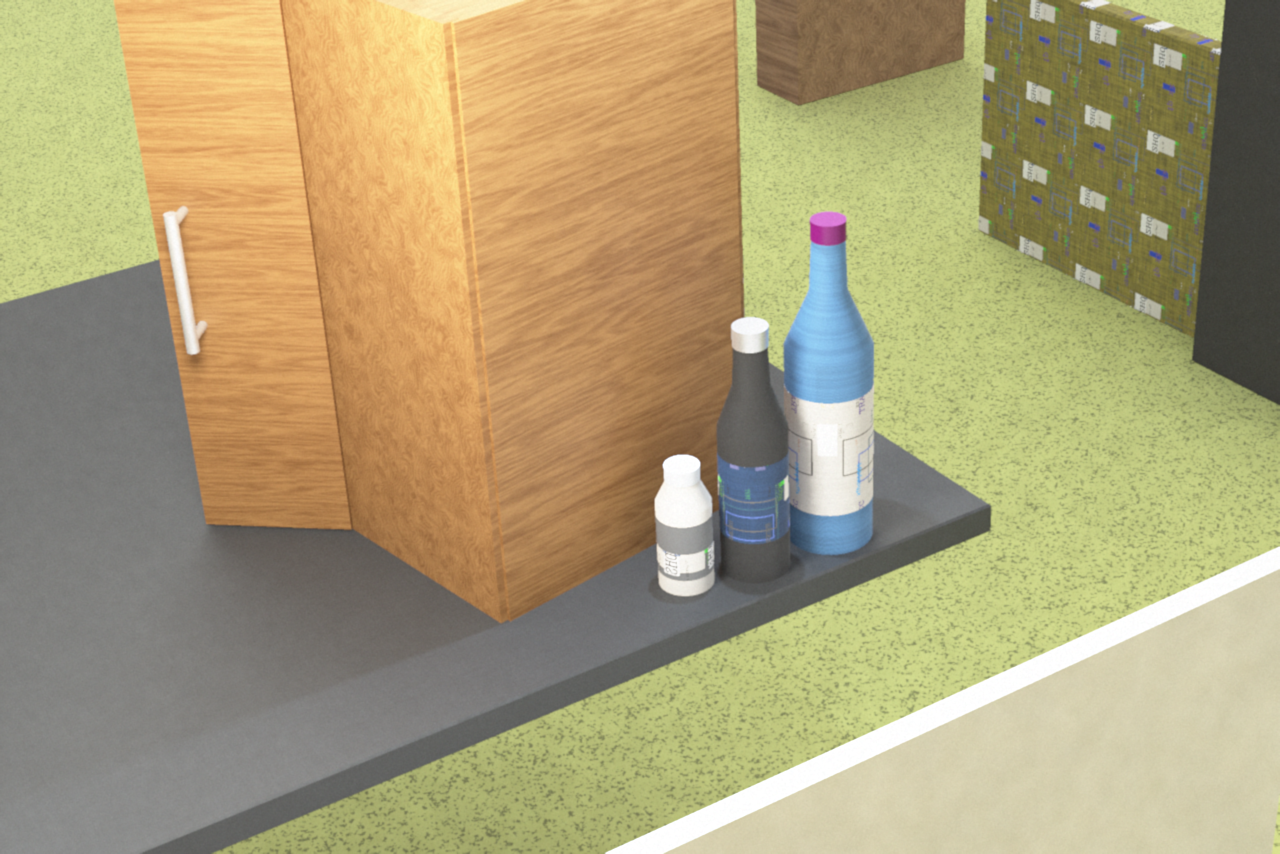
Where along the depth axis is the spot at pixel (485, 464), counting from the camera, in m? 1.69 m
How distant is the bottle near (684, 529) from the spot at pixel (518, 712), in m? 0.21 m
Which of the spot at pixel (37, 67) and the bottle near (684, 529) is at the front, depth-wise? the bottle near (684, 529)
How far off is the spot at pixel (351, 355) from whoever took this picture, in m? 1.79 m
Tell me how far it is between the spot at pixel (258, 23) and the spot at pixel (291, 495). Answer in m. 0.44 m
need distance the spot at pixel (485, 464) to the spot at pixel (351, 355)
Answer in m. 0.18 m
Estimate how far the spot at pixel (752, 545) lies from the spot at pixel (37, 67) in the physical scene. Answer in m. 3.76 m
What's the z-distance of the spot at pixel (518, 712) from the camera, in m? 1.68 m
